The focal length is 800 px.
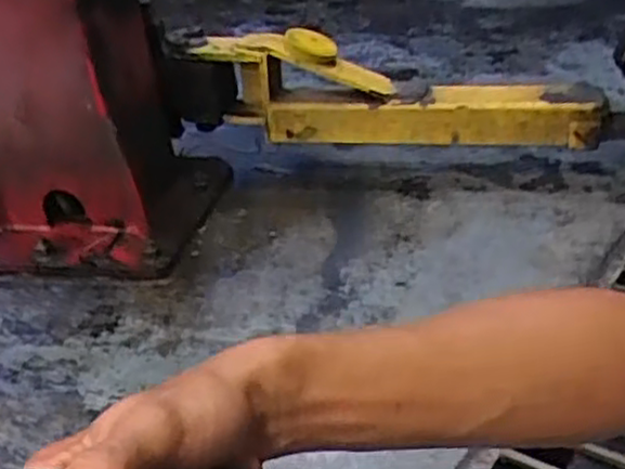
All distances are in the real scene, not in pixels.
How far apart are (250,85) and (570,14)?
141.0 cm

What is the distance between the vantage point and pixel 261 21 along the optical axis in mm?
2542

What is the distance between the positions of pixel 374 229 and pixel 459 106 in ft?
0.862

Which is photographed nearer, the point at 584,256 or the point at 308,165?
the point at 584,256

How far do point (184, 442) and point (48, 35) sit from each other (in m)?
0.944

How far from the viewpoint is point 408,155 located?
1.558 m

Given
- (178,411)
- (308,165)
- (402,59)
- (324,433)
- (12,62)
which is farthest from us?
(402,59)

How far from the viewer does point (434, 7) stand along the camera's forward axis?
2.576m

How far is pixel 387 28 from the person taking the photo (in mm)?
2376

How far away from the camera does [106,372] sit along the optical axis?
110.6 centimetres

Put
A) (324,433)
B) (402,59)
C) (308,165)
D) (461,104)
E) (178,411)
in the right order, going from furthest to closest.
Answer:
(402,59), (308,165), (461,104), (324,433), (178,411)

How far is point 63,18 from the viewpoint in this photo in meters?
1.108

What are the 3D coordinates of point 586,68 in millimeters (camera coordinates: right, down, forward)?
(688, -416, 1979)

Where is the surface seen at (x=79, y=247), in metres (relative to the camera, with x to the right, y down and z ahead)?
(-0.381, 0.021, 1.330)

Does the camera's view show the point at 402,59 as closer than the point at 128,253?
No

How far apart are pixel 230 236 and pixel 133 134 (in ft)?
0.980

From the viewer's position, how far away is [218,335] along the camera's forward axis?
3.797ft

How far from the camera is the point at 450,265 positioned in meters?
1.240

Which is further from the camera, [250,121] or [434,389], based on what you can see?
[250,121]

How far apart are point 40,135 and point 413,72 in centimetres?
100.8

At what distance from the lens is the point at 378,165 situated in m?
1.564

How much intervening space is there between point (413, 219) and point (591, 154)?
1.301 ft

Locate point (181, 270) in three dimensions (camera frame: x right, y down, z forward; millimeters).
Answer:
(-208, 56, 1284)
